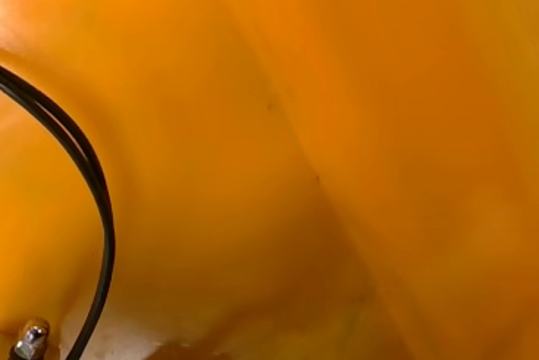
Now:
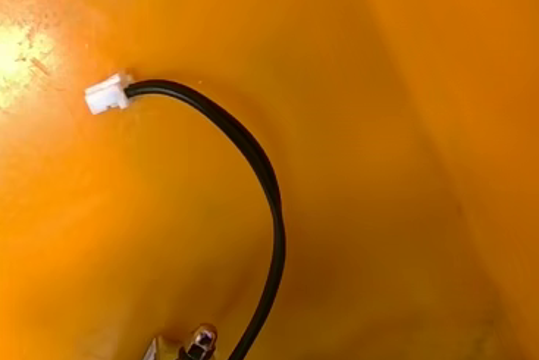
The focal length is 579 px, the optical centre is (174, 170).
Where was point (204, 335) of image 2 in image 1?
[34, 331]
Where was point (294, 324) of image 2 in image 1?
[145, 310]
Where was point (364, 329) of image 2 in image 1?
[224, 312]
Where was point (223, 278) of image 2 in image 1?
[60, 266]
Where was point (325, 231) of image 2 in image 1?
[167, 209]
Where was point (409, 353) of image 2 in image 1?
[275, 334]
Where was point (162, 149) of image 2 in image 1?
out of view
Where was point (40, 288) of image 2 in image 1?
out of view
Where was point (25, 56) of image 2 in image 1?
out of view
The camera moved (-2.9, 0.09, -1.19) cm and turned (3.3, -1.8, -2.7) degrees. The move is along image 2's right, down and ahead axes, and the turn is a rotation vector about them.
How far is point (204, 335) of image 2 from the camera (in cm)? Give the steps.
Match in image 1: (34, 331)
Lens distortion: small
Corrected for the turn = (34, 331) rotated by (-3.3, 1.8, 2.7) degrees = (43, 360)
Shift in x = 43 - 204 = -161 px
Pixels from centre = 43 - 174 = -131 px
Depth = (focal length × move right - pixels from centre × move ahead) / shift = (579 × (-2.9) - (-131) × (-1.19)) / (-161) = (-1679.1 - 155.89) / (-161) = -1834.99 / (-161) = 11.4 cm
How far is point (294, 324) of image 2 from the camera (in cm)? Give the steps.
Match in image 1: (145, 310)
Lens distortion: small
Corrected for the turn = (145, 310) rotated by (-3.3, 1.8, 2.7) degrees = (155, 344)
Shift in x = 155 - 294 = -139 px
Pixels from centre = 155 - 174 = -19 px
Depth = (focal length × move right - pixels from centre × move ahead) / shift = (579 × (-2.9) - (-19) × (-1.19)) / (-139) = (-1679.1 - 22.61) / (-139) = -1701.71 / (-139) = 12.2 cm
